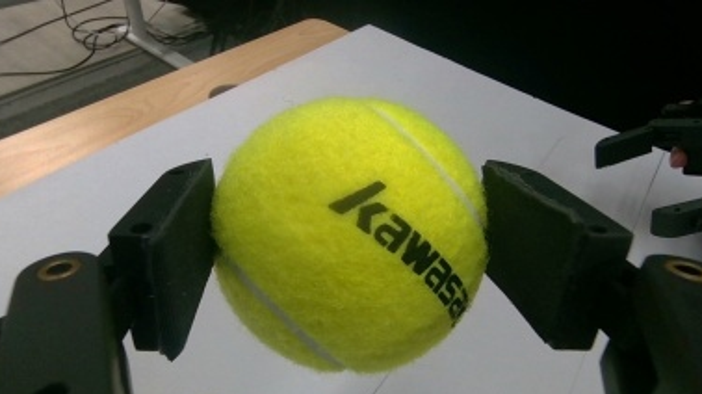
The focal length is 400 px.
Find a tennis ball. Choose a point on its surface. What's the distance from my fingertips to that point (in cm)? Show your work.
Where the fingertips would meet: at (339, 205), depth ≈ 10.8 cm
Tennis ball: at (350, 201), depth ≈ 6.7 cm
Forward = object depth − fingertip depth = 6.7 − 10.8 = -4.1 cm
Right of the fingertips ≈ 0.0 cm
Down from the fingertips ≈ 0.1 cm
Total distance = √(forward² + right² + down²) = √((-4.1)² + 0.0² + 0.1²) = 4.1 cm
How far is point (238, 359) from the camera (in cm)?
23.8
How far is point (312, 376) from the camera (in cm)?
23.6
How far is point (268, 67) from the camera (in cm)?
52.2
